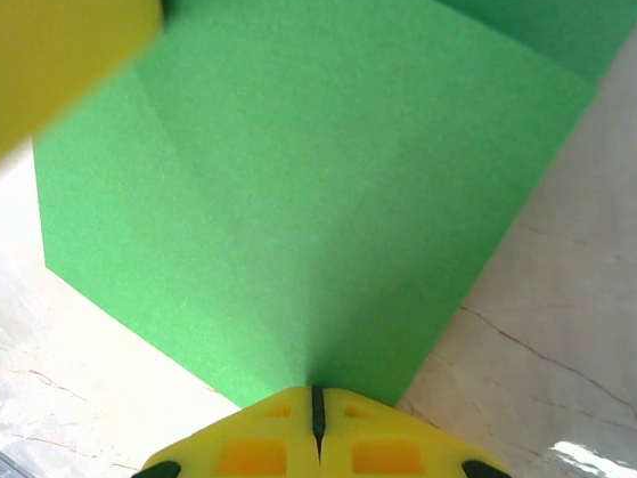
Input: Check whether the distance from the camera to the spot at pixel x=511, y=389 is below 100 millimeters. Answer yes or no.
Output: yes
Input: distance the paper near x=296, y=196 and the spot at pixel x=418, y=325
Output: 29 millimeters
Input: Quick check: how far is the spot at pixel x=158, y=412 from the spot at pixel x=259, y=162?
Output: 92 millimeters
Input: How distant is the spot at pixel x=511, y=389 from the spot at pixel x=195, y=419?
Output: 86 millimeters
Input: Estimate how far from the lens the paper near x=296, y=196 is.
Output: 74 millimeters
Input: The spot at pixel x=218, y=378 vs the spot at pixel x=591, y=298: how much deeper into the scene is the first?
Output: 48 millimeters
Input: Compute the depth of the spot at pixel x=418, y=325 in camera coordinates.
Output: 73 millimeters
